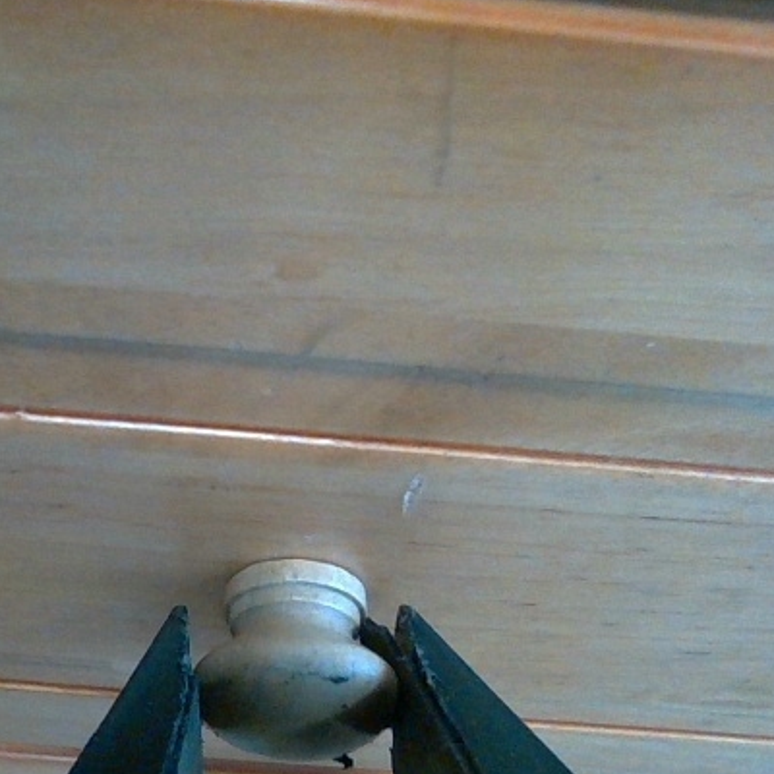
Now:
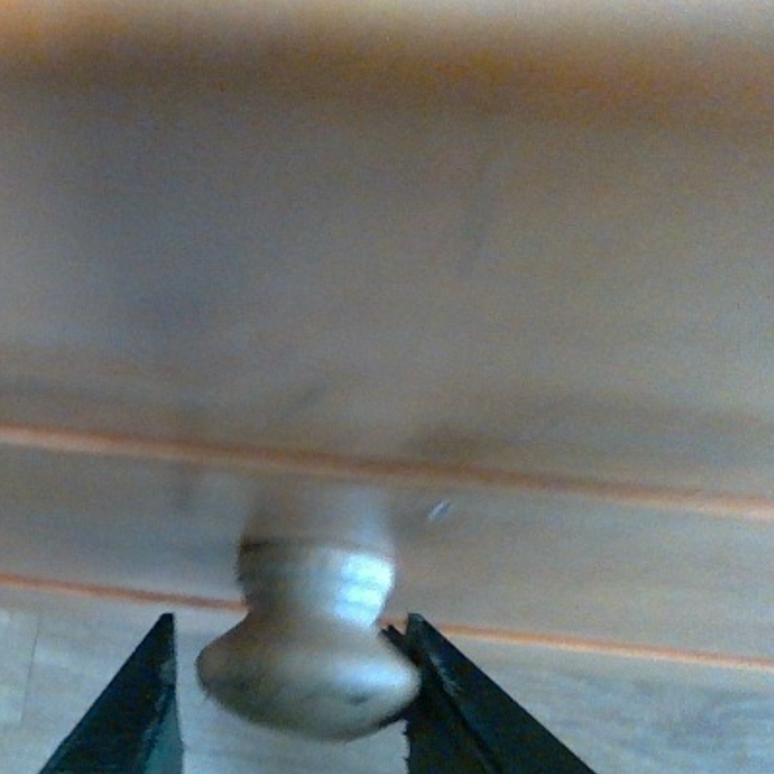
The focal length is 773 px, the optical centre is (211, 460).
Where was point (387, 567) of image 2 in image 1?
moved
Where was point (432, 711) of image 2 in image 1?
on the gripper
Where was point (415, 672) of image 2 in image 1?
on the gripper
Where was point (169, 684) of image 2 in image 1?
on the gripper
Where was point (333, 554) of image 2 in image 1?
moved
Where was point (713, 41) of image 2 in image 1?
out of view
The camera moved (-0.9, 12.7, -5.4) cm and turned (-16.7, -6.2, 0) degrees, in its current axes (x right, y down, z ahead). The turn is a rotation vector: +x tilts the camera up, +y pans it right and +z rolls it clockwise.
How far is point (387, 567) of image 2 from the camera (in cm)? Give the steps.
Match in image 1: it moved, so can't triangulate
Depth ~ 8.6 cm
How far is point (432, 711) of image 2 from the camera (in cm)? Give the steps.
Match in image 1: it moves with the camera, so can't triangulate
Depth ~ 8.5 cm
